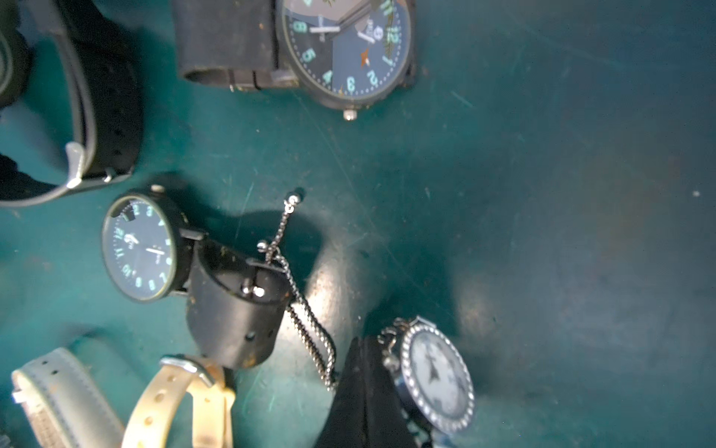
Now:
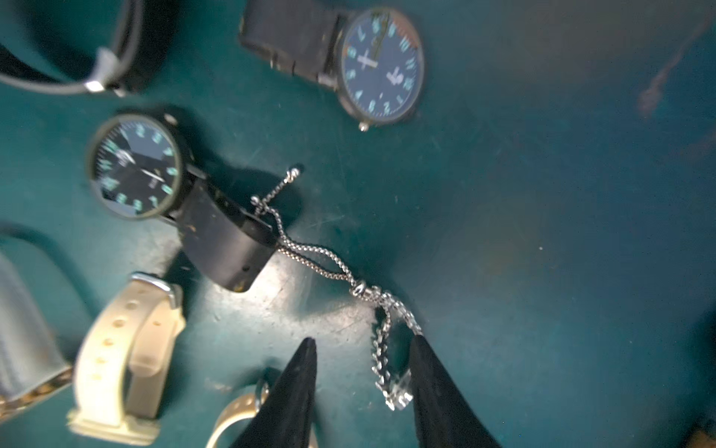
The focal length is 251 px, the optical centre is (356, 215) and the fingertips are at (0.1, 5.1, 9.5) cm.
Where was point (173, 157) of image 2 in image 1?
[165, 227]
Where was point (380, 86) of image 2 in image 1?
[354, 53]
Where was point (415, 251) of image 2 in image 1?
[475, 251]
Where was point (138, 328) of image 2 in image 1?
[167, 421]
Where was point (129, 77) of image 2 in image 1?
[112, 161]
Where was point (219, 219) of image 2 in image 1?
[209, 285]
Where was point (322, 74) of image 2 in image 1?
[274, 72]
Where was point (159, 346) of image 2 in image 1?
[215, 423]
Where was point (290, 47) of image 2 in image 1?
[225, 55]
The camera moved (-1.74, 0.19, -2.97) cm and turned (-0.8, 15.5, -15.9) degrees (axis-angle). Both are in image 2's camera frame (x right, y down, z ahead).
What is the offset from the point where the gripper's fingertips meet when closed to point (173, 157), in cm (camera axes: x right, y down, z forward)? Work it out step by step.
Same point in image 1: (165, 227)
Lens distortion: small
Without the rotation = (165, 227) rotated by (0.8, -15.5, 15.9) degrees = (33, 146)
Disparity in x = 33 - 173 = -140 px
Pixels from centre = 33 - 356 = -323 px
Depth = (focal length * move right - pixels from centre * move ahead) / disparity = (251 * (-1.74) - (-323) * (-2.97)) / (-140) = (-436.74 - 959.31) / (-140) = -1396.05 / (-140) = 10.0 cm
Right of the camera ≈ -7.3 cm
Down from the camera ≈ -2.1 cm
From the fingertips = (right, down, depth) - fingertips = (-7.3, -2.1, 10.0) - (0.1, 5.1, 9.5) = (-7.4, -7.2, 0.5) cm
Would the fingertips close on that exact spot? no
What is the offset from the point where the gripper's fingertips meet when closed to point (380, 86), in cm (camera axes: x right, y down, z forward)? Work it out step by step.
Same point in image 1: (354, 53)
Lens distortion: small
Without the rotation = (354, 53) rotated by (0.8, -15.5, 15.9) degrees = (332, 42)
Disparity in x = 332 - 380 = -48 px
Pixels from centre = 332 - 356 = -24 px
Depth = (focal length * move right - pixels from centre * move ahead) / disparity = (251 * (-1.74) - (-24) * (-2.97)) / (-48) = (-436.74 - 71.28) / (-48) = -508.02 / (-48) = 10.6 cm
Right of the camera ≈ 1.0 cm
Down from the camera ≈ -5.0 cm
From the fingertips = (right, down, depth) - fingertips = (1.0, -5.0, 10.6) - (0.1, 5.1, 9.5) = (0.9, -10.1, 1.1) cm
Would the fingertips close on that exact spot? no
